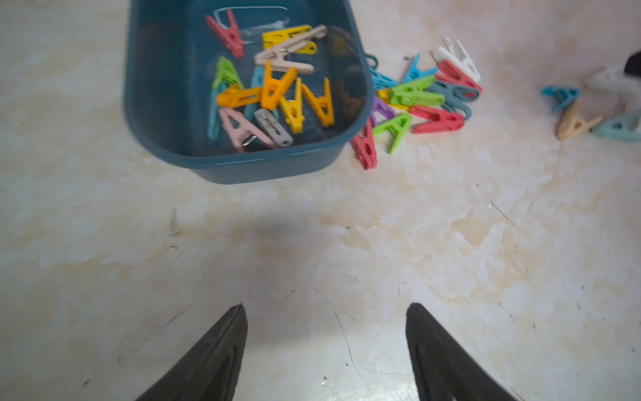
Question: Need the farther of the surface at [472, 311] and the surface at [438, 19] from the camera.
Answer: the surface at [438, 19]

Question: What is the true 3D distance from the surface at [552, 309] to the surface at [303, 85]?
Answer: 29.3 centimetres

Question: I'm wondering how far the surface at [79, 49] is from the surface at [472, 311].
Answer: 42.7 centimetres

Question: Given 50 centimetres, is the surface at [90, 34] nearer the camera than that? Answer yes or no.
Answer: yes

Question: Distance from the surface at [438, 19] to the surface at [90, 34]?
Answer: 39.9 centimetres

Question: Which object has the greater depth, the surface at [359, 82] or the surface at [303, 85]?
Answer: the surface at [303, 85]

